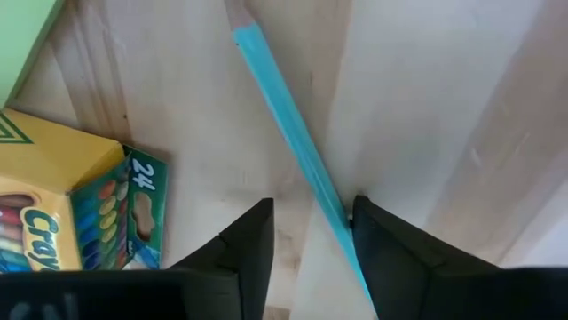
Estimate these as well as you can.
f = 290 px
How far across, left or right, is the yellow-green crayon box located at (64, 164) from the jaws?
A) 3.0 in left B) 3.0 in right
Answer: A) 3.0 in left
